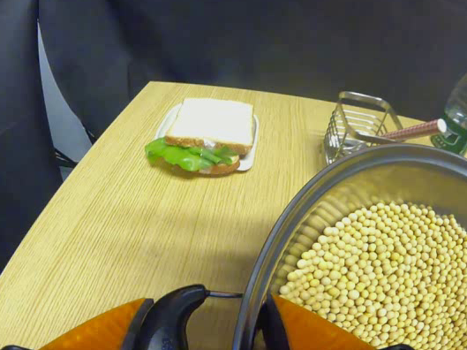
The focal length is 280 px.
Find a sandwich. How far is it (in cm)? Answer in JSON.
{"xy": [206, 143], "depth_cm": 29.0}
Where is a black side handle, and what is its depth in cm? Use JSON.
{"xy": [162, 339], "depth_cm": 9.7}
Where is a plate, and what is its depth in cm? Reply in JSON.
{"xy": [244, 163], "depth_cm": 30.8}
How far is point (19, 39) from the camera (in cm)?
45.4
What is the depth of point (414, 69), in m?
0.375
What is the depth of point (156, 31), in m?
0.478
